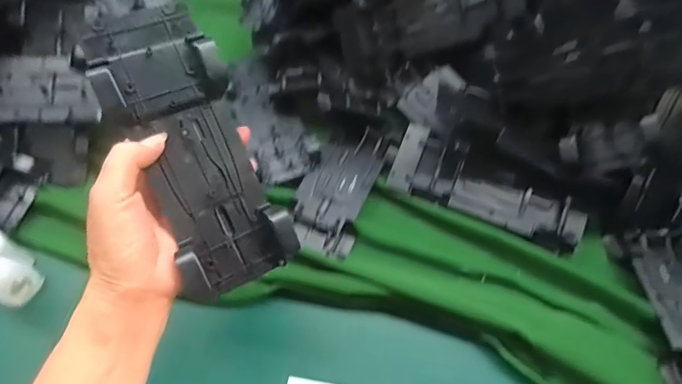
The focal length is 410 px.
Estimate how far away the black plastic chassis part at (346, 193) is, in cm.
42.5
